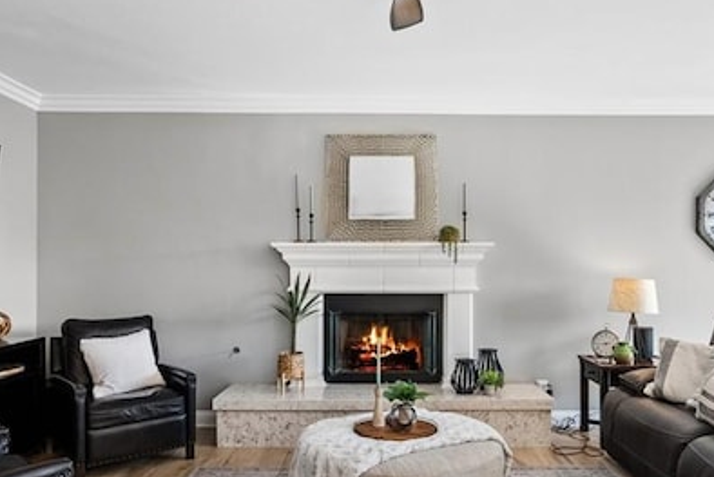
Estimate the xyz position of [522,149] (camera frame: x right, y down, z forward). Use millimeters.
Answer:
(1317, -701, 5022)

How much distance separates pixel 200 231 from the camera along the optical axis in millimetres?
4996

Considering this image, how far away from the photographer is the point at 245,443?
14.4ft

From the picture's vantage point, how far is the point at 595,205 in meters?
5.01

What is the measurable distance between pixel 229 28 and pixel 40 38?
3.75 feet

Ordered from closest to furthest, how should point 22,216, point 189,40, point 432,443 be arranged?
point 432,443 → point 189,40 → point 22,216

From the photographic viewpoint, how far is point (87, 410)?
3.85 metres

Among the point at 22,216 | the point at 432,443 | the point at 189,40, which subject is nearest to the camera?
the point at 432,443

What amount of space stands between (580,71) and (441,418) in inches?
99.2

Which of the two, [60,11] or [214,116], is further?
[214,116]

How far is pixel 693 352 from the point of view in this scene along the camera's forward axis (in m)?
3.53

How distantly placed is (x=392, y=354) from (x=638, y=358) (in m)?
1.82

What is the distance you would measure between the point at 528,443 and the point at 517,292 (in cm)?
118

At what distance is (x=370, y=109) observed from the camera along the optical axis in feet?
16.4

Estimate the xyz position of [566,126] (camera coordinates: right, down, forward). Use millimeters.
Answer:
(1666, -890, 5031)

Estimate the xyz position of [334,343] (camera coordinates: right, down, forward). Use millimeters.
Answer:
(-174, 824, 4942)

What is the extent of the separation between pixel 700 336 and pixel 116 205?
4.71 meters

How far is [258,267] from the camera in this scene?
4980 millimetres

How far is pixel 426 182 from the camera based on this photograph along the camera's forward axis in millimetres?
4981

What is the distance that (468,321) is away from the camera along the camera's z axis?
4867 mm

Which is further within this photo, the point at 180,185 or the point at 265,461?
the point at 180,185

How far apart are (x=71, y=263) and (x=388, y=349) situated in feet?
8.37

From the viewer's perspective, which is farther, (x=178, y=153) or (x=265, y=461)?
(x=178, y=153)
